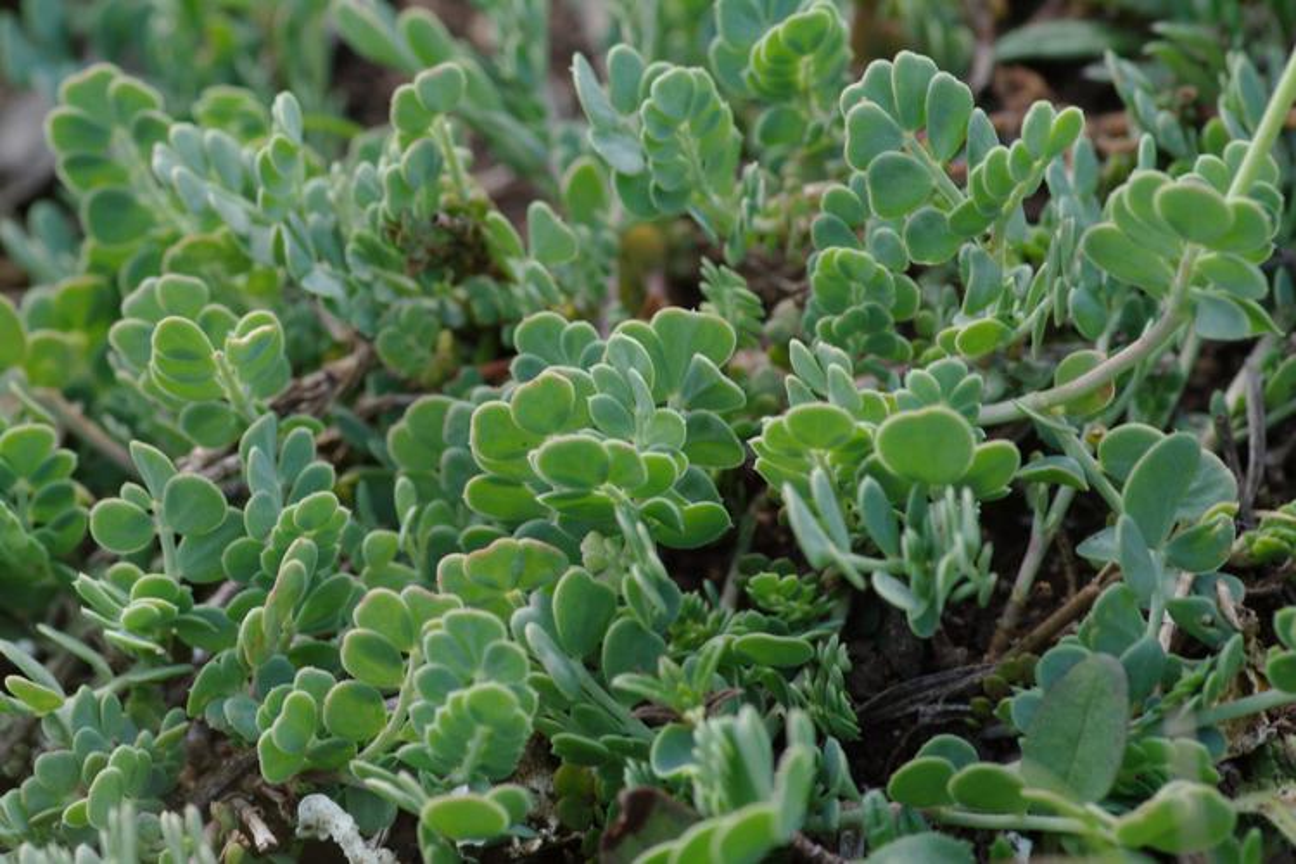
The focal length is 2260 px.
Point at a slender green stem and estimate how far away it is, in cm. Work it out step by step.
Position in the image: (1110, 363)
Endpoints: (984, 425), (1198, 253)
Apparent size = √((1198 − 984)² + (425 − 253)²) = 275 px
Actual size ≈ 3.7 cm
Depth = focal length × actual size ÷ apparent size = 2260 × 3.7 ÷ 275 = 30.4 cm
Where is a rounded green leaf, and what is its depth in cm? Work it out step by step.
Position in the image: (1079, 731)
Endpoints: (1058, 794), (1106, 655)
Apparent size = √((1106 − 1058)² + (794 − 655)²) = 147 px
Actual size ≈ 1.9 cm
Depth = focal length × actual size ÷ apparent size = 2260 × 1.9 ÷ 147 = 29.2 cm
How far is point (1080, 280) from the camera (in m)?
0.33
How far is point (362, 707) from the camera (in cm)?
30.8
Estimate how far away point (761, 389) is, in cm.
35.4
